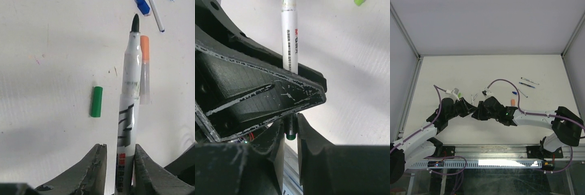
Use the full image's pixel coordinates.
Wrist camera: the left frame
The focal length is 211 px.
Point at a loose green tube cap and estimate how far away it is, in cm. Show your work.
Location: (96, 102)
Opposite edges: (95, 116), (99, 86)
Size in the image = sqrt((99 - 95)^2 + (116 - 86)^2) = 30 px
Actual size ≈ 4.1 cm
Distance = focal length * actual size / size in the image = 211 * 4.1 / 30 = 28.8 cm
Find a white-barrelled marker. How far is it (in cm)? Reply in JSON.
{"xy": [127, 99], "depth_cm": 10.3}
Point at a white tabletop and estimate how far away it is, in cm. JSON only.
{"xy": [16, 99], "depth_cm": 19.9}
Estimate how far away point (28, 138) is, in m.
0.211
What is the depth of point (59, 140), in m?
0.242
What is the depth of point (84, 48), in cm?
26.6
